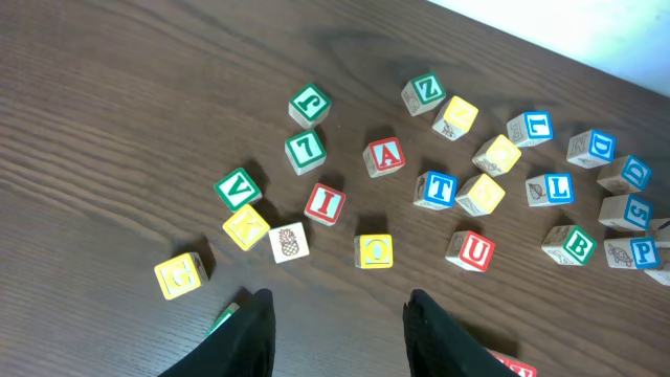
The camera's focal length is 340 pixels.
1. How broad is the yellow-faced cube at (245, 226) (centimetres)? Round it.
3 cm.
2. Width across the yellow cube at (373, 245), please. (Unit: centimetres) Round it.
3 cm.
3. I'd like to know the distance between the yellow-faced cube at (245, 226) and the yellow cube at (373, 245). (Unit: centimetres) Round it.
11 cm.
